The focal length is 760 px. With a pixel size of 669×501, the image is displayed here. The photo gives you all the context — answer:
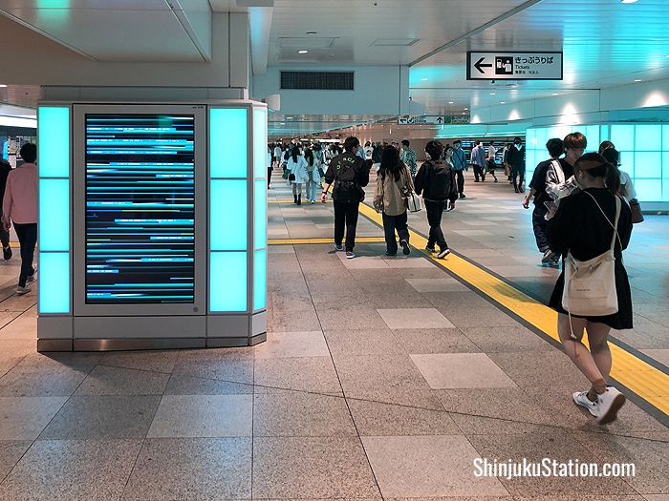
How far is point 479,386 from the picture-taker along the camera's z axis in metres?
5.35

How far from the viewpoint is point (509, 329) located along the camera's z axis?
7020mm

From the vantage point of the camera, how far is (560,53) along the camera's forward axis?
1159 centimetres

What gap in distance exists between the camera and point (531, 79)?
12.0 metres

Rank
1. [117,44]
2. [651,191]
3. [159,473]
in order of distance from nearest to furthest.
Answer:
[159,473], [117,44], [651,191]

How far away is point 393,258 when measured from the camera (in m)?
11.4

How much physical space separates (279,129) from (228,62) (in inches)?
882

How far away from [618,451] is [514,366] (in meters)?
1.66

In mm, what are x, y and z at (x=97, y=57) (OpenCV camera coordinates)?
(-1934, -1572, 6160)

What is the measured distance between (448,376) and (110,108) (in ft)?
11.4

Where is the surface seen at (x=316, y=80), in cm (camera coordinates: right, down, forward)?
(-33, -313, 1391)

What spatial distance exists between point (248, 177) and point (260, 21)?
73.2 inches

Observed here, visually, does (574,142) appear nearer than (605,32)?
Yes

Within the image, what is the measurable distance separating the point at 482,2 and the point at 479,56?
348 centimetres

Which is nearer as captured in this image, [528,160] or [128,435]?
[128,435]

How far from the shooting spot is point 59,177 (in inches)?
246

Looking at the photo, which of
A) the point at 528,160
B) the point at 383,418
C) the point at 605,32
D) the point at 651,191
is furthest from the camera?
the point at 528,160

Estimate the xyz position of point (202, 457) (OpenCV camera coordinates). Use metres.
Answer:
(-0.71, 1.11, 4.05)

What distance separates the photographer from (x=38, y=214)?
20.4ft

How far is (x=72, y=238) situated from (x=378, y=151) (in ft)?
95.9

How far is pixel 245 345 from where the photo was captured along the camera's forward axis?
6.50m

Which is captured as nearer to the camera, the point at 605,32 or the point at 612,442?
the point at 612,442

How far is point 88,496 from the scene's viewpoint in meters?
3.58
